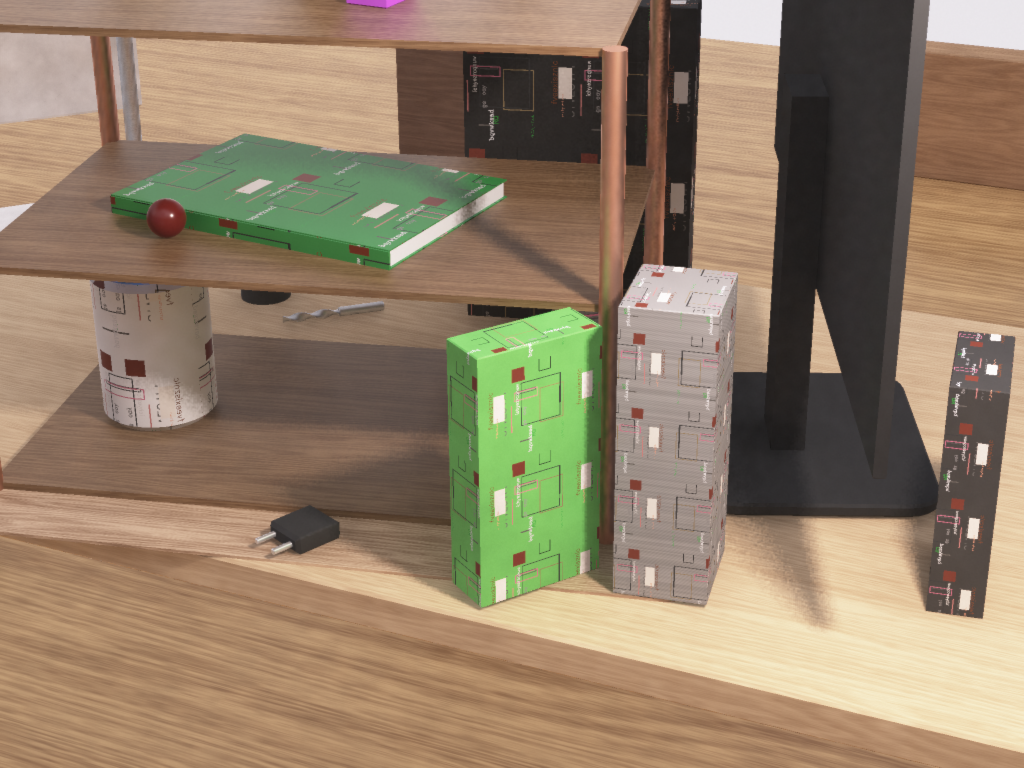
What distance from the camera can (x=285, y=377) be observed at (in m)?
1.493

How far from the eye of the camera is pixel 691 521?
1166mm

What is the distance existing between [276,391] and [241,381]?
36 millimetres

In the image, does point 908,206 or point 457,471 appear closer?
point 908,206

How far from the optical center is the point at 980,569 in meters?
1.162

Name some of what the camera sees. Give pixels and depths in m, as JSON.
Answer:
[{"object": "ball", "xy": [166, 218], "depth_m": 1.290}]

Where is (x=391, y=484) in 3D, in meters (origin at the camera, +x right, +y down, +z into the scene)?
(-0.087, 0.073, 1.329)

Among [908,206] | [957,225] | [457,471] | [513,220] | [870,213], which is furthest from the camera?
[957,225]

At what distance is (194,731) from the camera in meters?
2.597

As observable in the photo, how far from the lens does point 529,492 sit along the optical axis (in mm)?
1174

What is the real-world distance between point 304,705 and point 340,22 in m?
1.637

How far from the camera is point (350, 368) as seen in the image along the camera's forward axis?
1508 mm

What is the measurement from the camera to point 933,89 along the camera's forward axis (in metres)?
4.593

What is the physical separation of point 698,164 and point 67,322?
3.350 meters

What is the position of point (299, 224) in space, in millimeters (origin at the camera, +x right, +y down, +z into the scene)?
(-149, -112, 1290)

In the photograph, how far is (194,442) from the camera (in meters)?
1.391

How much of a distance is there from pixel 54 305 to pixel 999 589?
0.878 meters

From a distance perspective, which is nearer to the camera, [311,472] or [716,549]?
[716,549]
